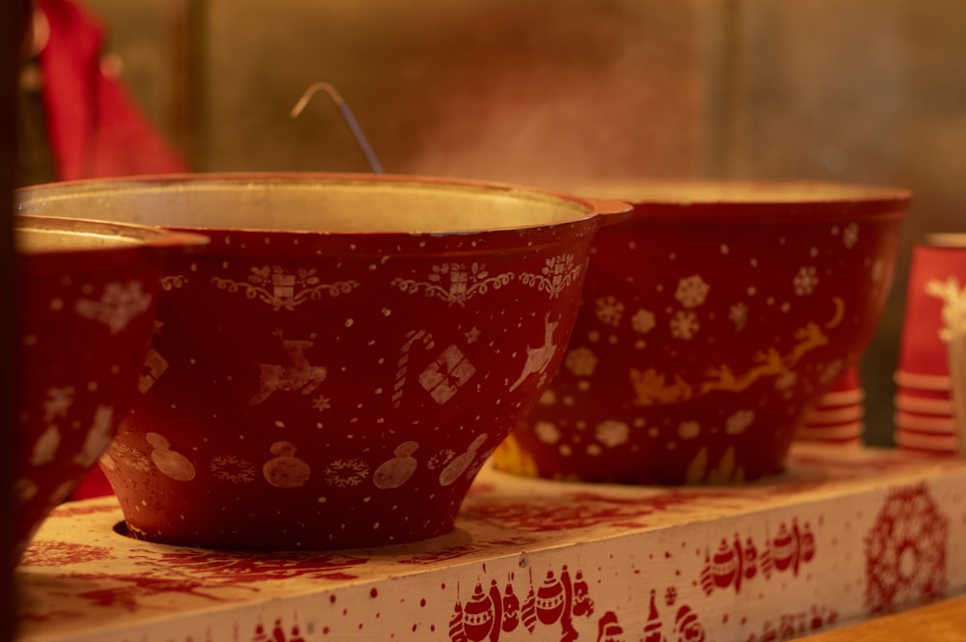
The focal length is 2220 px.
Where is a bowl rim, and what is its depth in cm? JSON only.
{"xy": [213, 181], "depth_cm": 171.5}
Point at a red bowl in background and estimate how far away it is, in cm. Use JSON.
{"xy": [712, 328], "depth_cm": 174.6}
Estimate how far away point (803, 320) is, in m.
1.767
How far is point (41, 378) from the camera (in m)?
1.284
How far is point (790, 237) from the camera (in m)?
1.750
